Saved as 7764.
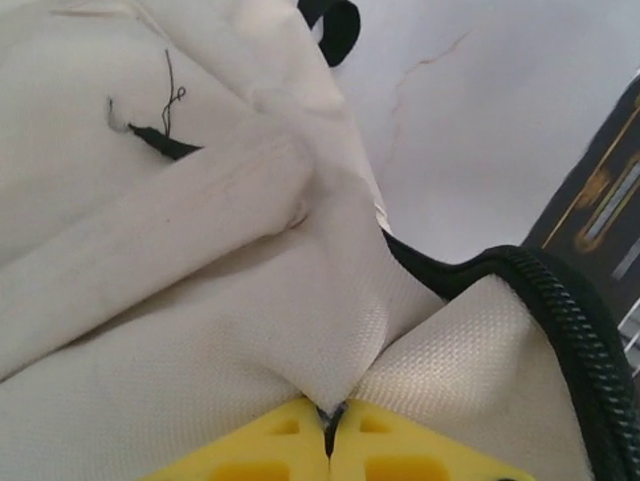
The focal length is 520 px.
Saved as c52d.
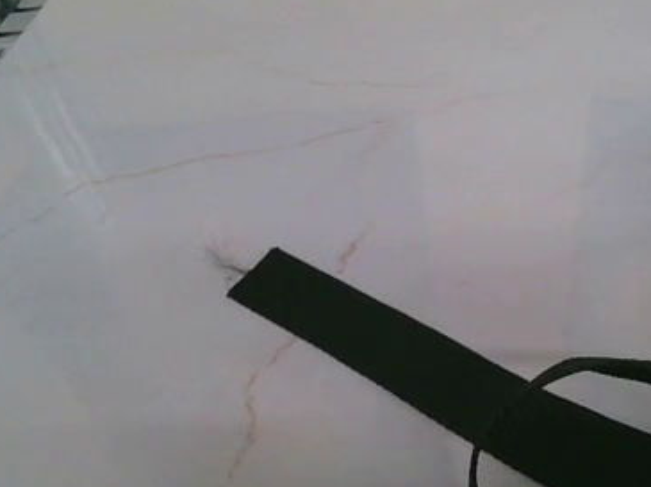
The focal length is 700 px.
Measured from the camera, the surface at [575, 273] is 0.22 meters away.
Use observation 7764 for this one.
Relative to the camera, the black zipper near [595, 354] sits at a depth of 0.08 meters.
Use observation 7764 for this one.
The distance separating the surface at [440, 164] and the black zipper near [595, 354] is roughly 0.27 meters.
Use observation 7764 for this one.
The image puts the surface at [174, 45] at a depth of 0.28 meters.
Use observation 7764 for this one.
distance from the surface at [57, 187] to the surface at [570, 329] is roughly 0.24 meters
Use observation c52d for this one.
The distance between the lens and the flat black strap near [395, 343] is 0.21 meters.
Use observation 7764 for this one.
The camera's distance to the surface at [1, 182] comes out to 0.25 meters.
